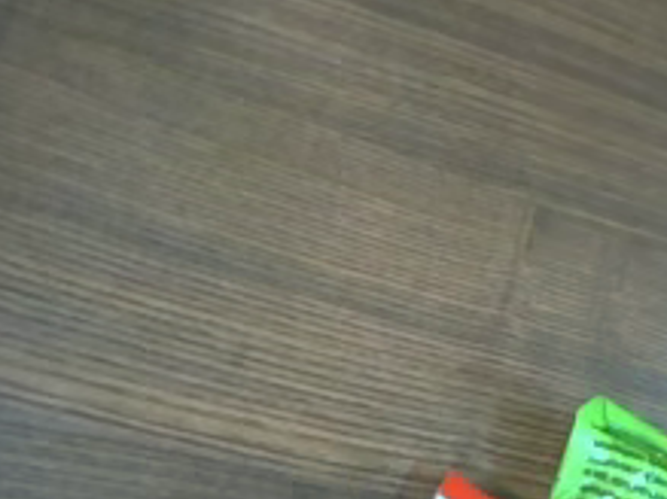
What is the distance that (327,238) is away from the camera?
30.4 centimetres

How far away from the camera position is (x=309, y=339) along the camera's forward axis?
299 millimetres

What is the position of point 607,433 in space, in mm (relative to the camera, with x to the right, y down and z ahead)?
(84, 57, 295)

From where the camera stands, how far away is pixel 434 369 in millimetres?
307

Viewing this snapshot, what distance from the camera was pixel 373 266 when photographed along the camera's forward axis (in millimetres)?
307

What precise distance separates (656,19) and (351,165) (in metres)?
0.128

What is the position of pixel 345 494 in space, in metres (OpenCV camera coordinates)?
(0.005, 0.072, 0.297)

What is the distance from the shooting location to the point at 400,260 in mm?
309

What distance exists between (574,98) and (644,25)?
42 mm

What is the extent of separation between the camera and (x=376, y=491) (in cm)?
29.9

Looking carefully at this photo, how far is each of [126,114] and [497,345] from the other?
5.13 inches

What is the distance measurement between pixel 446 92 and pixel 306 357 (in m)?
0.095

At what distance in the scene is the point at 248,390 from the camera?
0.294 m

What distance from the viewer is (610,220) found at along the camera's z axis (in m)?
0.328

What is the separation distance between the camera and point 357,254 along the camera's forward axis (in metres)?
0.306

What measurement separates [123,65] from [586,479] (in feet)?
0.594

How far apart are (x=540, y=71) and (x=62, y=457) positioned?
0.186m

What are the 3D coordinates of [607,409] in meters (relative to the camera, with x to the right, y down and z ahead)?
(0.086, 0.050, 0.301)
